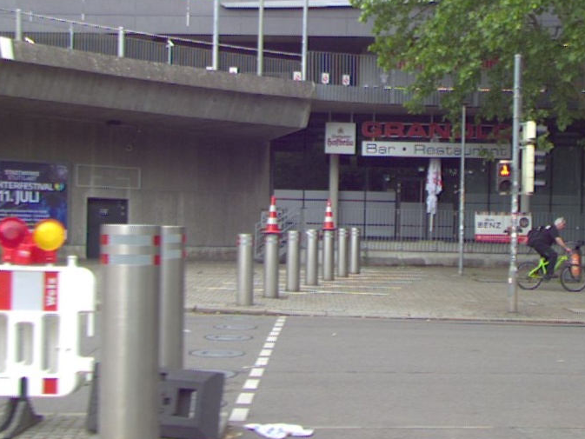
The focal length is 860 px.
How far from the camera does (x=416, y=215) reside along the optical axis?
34.8 meters

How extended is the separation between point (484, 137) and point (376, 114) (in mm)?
4208

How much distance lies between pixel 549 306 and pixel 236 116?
1616cm

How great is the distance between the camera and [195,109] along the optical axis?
94.0 ft

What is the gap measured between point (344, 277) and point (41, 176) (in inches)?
542

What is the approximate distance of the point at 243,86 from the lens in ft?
93.7

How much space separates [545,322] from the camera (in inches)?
525

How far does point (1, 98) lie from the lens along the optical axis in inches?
1106

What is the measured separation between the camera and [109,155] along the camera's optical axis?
3124cm

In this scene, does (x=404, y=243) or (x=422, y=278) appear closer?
(x=422, y=278)

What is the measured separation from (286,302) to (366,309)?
159cm

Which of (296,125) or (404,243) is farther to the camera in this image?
(296,125)

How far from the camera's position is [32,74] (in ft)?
83.9

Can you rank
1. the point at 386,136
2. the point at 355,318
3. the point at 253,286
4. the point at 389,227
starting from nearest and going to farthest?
1. the point at 355,318
2. the point at 253,286
3. the point at 386,136
4. the point at 389,227

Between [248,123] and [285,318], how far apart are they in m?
19.2

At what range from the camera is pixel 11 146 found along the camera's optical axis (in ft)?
96.2

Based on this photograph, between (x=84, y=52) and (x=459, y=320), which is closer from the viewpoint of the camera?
(x=459, y=320)

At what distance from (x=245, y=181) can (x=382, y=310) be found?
64.9 feet

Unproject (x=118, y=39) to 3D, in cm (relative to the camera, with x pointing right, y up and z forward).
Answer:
(-544, 540, 2693)

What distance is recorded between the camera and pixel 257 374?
8.09m

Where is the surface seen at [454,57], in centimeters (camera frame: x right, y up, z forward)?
(487, 465, 2571)

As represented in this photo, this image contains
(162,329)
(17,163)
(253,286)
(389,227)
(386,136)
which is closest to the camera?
(162,329)

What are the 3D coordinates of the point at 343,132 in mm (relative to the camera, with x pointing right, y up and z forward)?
(1919, 3124, 31971)
